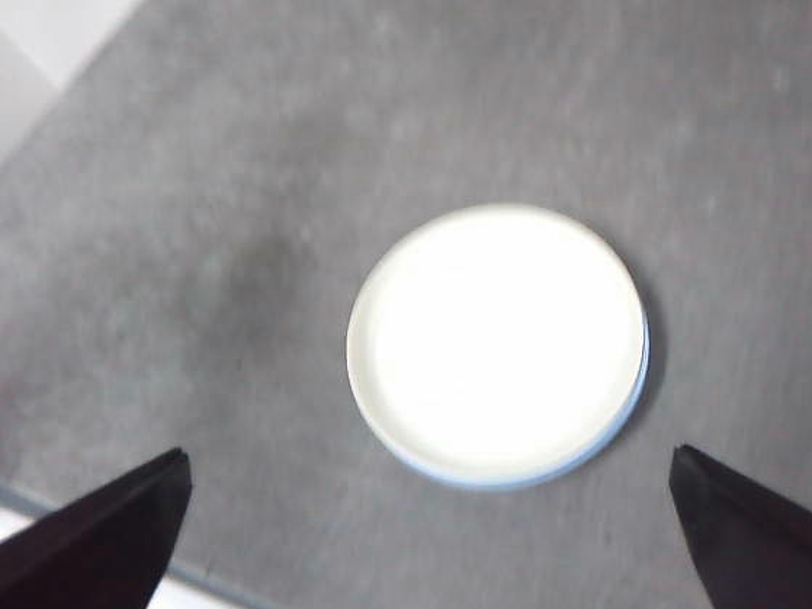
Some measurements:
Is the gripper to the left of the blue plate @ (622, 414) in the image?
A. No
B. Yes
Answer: B.
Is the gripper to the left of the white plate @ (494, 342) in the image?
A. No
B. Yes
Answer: B.
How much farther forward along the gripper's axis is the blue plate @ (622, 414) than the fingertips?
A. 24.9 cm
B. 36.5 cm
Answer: A.
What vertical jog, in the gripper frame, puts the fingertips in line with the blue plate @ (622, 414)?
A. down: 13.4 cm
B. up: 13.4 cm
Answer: A.
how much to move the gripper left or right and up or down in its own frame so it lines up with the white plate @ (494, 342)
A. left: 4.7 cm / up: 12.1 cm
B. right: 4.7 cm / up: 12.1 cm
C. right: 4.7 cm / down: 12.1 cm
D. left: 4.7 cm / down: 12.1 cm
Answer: C.
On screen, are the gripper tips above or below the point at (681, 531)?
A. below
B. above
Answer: B.
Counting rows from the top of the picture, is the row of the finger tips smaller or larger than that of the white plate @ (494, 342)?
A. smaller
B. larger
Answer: B.
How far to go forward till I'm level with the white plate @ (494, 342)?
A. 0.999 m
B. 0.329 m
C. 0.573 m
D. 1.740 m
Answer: B.
